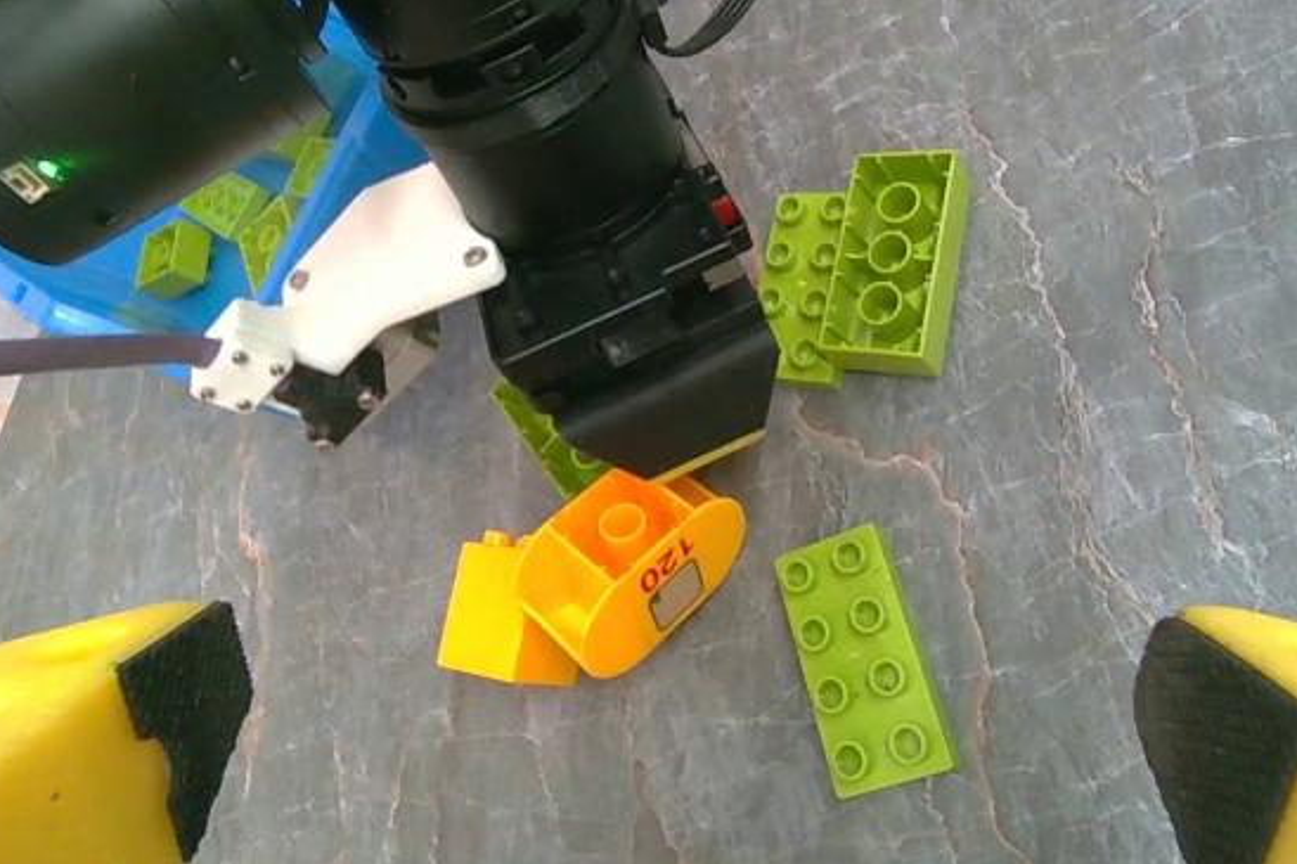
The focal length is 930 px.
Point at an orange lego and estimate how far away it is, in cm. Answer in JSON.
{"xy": [633, 555], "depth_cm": 25.6}
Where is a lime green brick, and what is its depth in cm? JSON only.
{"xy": [886, 732], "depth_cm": 23.5}
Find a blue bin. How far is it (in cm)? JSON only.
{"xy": [375, 152], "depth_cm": 37.9}
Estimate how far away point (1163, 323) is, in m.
0.245
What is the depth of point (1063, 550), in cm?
23.8
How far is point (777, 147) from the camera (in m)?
0.333
